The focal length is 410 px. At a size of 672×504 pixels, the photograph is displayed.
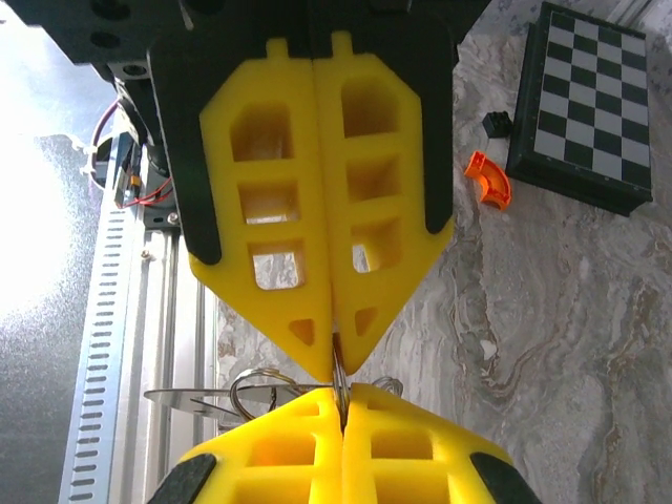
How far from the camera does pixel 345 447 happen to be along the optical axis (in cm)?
6.5

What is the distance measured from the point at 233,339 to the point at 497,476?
1.287ft

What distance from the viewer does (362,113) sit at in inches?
3.09

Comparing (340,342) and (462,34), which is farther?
(462,34)

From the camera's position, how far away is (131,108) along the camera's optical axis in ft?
1.239

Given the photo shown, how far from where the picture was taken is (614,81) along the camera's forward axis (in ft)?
2.029

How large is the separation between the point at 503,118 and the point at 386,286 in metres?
0.588

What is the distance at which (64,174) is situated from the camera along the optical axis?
482 mm

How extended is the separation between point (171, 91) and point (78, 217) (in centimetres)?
47.8

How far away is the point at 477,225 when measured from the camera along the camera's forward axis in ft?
1.712

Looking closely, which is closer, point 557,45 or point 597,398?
point 597,398

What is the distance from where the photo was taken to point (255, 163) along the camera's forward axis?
0.229ft

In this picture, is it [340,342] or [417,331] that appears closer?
[340,342]

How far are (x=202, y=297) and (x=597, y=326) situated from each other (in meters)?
0.457

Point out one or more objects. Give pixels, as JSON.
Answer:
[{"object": "keyring", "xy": [260, 383]}]

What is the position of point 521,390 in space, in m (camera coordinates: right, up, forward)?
(0.197, -0.148, 0.437)

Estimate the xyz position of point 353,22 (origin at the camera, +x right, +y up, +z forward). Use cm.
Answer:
(0.3, 3.9, 6.8)

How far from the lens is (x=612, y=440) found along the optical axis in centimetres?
42.5
